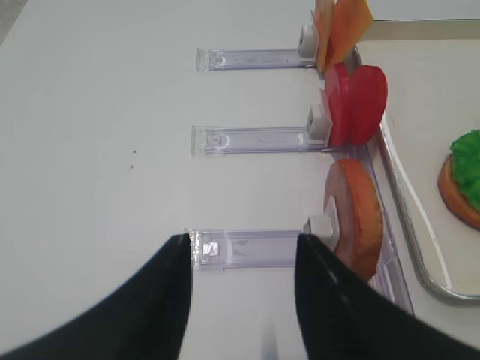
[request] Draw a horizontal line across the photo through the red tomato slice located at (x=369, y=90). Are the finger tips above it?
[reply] No
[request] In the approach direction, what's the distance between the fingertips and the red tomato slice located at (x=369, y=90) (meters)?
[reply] 0.234 m
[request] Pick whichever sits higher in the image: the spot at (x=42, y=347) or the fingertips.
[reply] The fingertips
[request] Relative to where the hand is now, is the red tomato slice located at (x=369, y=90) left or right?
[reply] Right
